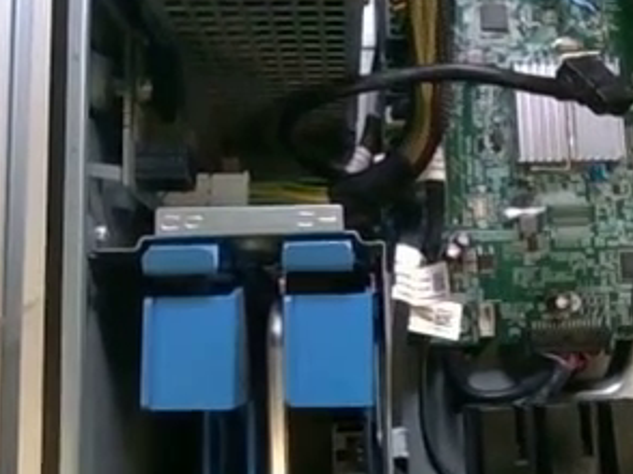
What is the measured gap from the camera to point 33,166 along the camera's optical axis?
0.378m

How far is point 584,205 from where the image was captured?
0.340m

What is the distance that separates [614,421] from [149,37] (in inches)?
6.99

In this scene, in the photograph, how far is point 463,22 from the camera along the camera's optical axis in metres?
0.354

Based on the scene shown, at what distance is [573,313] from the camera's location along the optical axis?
0.335m

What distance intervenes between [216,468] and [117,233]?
6.4cm

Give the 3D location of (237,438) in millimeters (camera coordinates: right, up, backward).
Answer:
(-19, -50, -215)

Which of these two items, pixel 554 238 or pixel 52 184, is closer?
pixel 52 184

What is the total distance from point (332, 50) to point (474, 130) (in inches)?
4.71

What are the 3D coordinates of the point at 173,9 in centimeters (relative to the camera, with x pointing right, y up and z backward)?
(-3.5, 5.7, -21.5)

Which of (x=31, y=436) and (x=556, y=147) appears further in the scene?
(x=31, y=436)

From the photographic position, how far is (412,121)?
27.4 centimetres

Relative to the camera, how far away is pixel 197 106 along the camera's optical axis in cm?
26.8

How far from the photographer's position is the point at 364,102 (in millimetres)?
346

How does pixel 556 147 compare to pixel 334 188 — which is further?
pixel 556 147

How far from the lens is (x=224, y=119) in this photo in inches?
12.05

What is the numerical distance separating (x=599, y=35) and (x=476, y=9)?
54 millimetres
